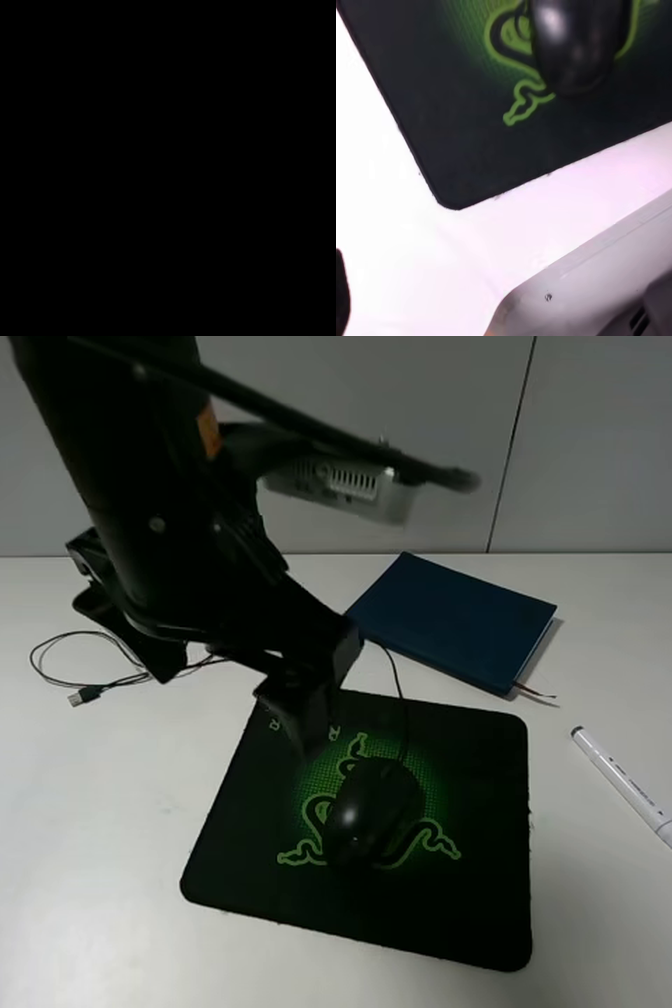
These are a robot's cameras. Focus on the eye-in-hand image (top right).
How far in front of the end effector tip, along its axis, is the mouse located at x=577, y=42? About 166 mm, forward only.
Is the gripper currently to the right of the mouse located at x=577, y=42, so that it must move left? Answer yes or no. No
